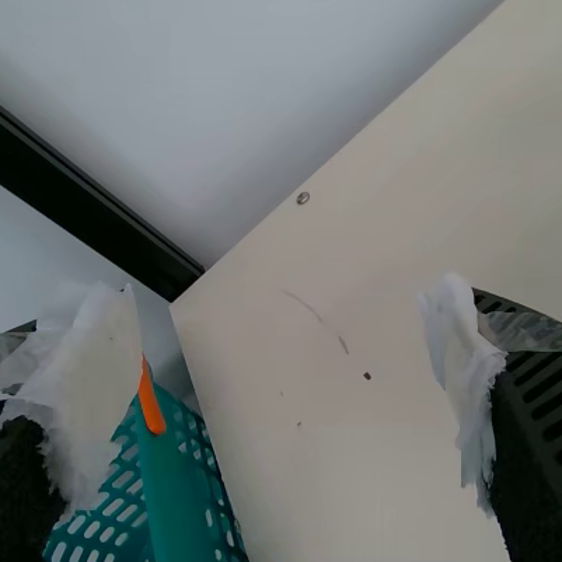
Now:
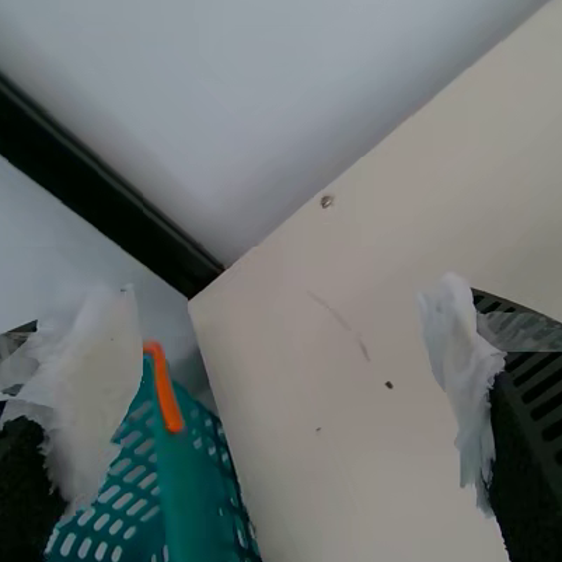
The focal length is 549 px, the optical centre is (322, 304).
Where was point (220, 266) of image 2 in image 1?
[200, 269]
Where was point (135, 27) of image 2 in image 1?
[101, 32]
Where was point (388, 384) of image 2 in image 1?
[367, 376]
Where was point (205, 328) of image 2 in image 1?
[186, 330]
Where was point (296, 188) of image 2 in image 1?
[273, 187]
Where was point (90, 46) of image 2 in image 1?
[57, 53]
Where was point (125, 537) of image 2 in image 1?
[117, 544]
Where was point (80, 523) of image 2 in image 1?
[70, 531]
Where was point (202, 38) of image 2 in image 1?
[170, 41]
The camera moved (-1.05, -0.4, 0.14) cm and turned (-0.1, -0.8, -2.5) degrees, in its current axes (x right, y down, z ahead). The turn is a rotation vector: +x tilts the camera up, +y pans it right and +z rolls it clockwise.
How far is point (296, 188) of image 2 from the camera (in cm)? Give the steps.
In image 1: (273, 187)
Lens distortion: small
With the camera's turn undone = (273, 187) rotated by (0.1, 0.8, 2.5) degrees = (286, 184)
Shift in x = 286 − 296 = -10 px
Pixels from centre = 286 − 322 = -36 px
Depth = (focal length × move right − pixels from centre × move ahead) / shift = (549 × (-1.05) − (-36) × 0.14) / (-10) = (-576.45 − (-5.04)) / (-10) = -571.41 / (-10) = 57.1 cm
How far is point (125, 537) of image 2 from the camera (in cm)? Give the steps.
In image 1: (117, 544)
Lens distortion: small
With the camera's turn undone = (117, 544) rotated by (0.1, 0.8, 2.5) degrees = (116, 533)
Shift in x = 116 − 125 = -9 px, too small to triangulate
Estimated depth ≈ 58.0 cm
